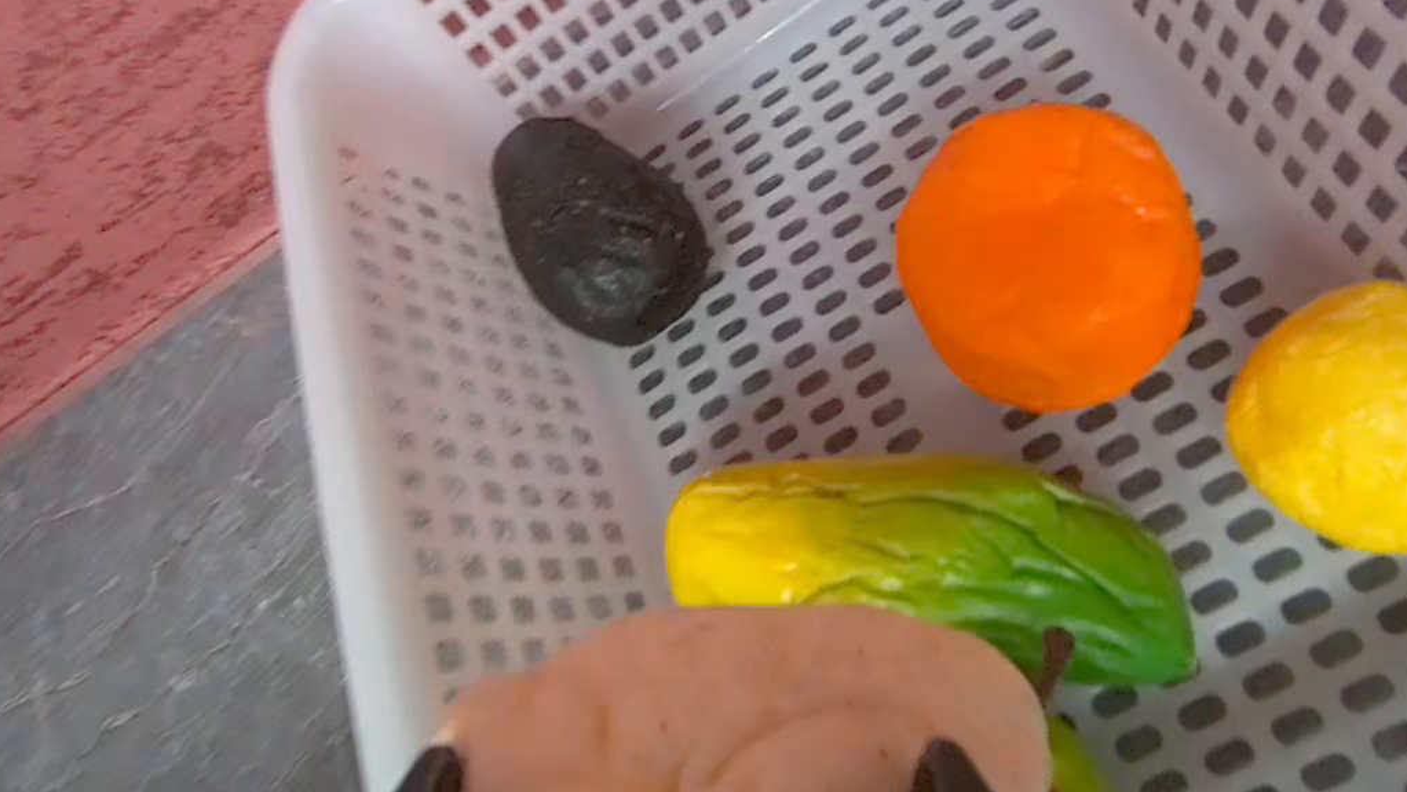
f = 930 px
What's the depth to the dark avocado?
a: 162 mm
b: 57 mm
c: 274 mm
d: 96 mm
c

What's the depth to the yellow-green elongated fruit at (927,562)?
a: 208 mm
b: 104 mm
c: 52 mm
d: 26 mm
a

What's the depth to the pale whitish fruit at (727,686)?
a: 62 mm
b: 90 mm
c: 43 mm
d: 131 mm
b

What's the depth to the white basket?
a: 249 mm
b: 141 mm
a

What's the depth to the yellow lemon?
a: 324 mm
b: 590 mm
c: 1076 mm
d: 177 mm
d

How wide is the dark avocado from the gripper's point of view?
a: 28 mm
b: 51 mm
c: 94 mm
b

